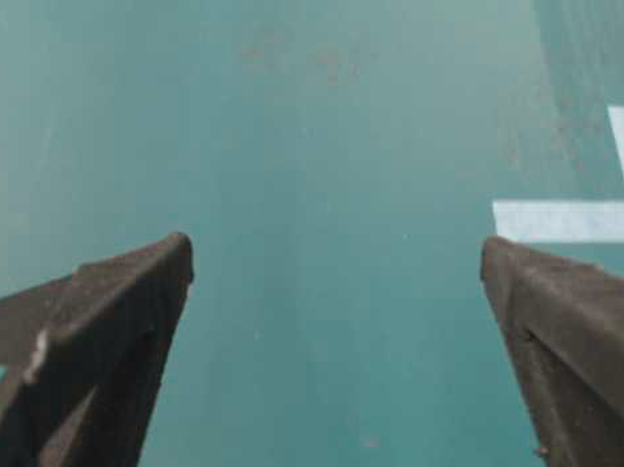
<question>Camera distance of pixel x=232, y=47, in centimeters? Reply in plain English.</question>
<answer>The distance between the lens and pixel x=232, y=47 is 35.7 centimeters.</answer>
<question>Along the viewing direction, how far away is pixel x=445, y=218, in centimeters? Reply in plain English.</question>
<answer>Measured from the camera, pixel x=445, y=218 is 32.0 centimeters away.</answer>
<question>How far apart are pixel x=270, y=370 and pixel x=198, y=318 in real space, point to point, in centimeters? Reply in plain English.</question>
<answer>A straight line from pixel x=270, y=370 to pixel x=198, y=318 would be 3.0 centimeters long.</answer>
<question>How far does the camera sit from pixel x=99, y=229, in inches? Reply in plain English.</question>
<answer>Pixel x=99, y=229 has a depth from the camera of 12.0 inches.</answer>
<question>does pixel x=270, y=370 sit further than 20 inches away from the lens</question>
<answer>Nope.</answer>
